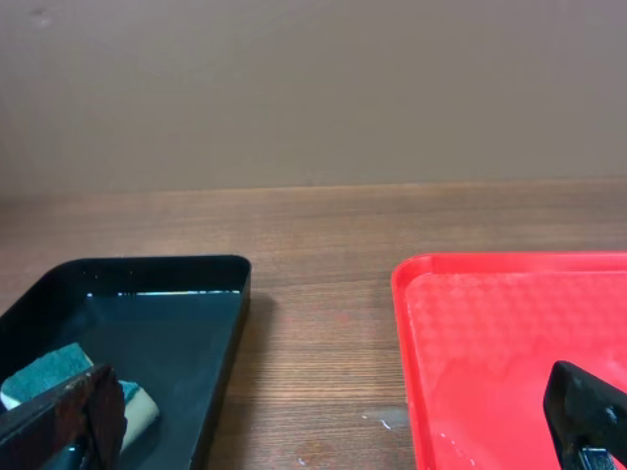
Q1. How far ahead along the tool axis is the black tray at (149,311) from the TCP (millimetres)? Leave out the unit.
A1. 241

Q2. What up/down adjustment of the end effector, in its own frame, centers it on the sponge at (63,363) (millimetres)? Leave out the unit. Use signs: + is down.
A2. 134

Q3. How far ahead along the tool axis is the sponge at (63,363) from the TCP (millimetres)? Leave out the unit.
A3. 150

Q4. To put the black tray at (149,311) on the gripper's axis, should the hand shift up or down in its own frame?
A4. down

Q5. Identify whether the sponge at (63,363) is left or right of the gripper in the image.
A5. left

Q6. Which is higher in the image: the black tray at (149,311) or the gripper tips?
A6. the black tray at (149,311)

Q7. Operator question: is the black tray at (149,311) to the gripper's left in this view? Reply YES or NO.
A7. YES

